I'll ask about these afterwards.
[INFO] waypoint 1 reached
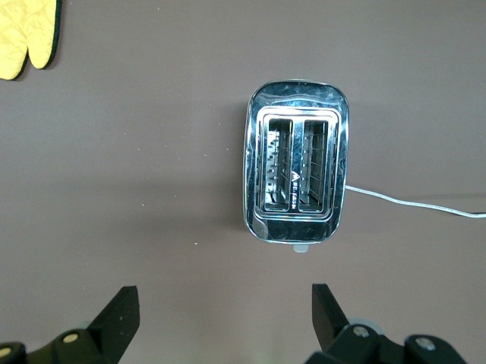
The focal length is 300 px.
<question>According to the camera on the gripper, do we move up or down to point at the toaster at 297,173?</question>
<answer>up</answer>
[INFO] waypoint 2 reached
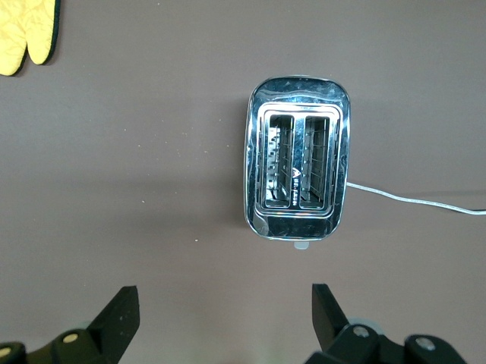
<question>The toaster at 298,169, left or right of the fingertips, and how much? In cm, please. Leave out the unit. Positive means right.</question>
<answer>9.2</answer>
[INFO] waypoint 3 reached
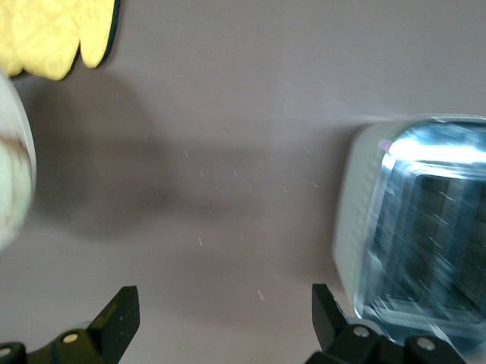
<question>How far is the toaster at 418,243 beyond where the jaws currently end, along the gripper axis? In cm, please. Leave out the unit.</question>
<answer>14.0</answer>
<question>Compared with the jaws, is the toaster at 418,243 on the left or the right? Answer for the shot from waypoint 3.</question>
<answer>right</answer>
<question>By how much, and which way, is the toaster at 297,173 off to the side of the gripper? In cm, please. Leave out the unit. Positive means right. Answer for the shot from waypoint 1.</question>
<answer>9.1</answer>
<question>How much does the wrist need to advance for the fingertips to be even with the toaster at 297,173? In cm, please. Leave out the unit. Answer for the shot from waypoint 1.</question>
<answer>27.9</answer>
